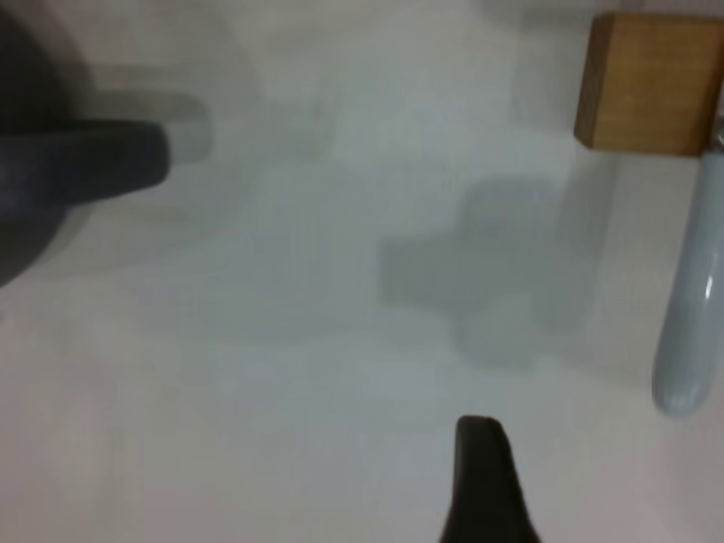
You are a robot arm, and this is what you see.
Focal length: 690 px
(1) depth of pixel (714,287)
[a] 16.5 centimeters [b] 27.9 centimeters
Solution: [a]
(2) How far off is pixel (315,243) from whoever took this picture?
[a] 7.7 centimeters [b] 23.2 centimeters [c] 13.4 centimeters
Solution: [b]
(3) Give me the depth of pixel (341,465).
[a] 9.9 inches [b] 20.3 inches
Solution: [a]
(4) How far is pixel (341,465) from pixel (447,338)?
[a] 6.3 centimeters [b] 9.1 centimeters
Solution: [a]
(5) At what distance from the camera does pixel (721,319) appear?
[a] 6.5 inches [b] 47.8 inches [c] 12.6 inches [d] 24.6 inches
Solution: [a]
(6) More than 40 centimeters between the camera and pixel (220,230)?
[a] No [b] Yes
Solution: [a]
